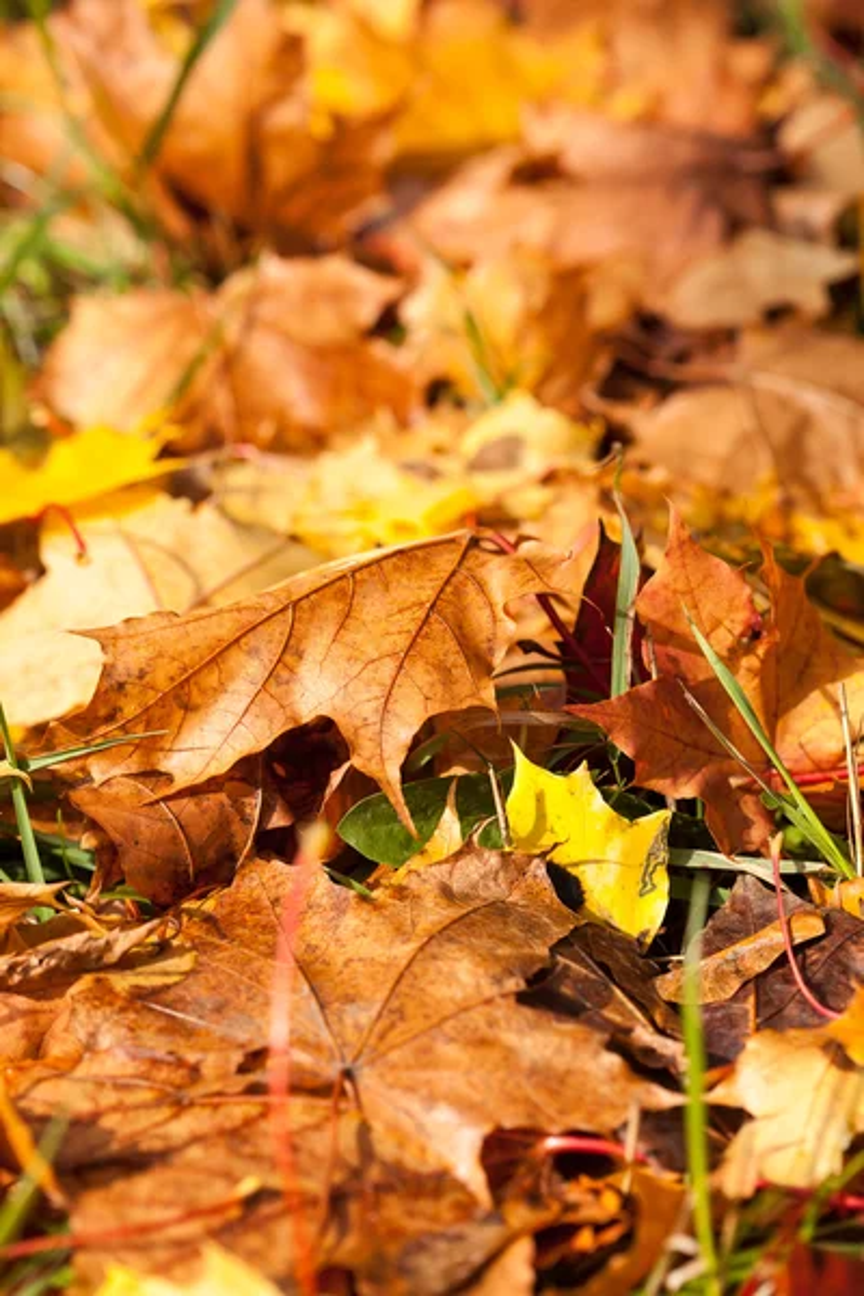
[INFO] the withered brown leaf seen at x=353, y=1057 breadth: 12.1 centimetres
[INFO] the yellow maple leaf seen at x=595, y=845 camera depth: 45.1 centimetres
